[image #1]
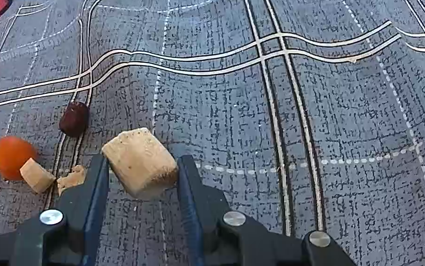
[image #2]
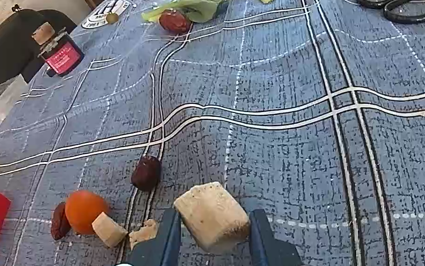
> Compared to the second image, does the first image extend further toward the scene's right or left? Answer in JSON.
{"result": "right"}
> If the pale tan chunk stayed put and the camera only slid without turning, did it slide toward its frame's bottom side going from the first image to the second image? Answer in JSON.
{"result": "no"}
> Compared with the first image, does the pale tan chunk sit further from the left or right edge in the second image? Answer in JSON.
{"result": "left"}
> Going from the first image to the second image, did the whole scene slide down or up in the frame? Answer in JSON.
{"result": "down"}
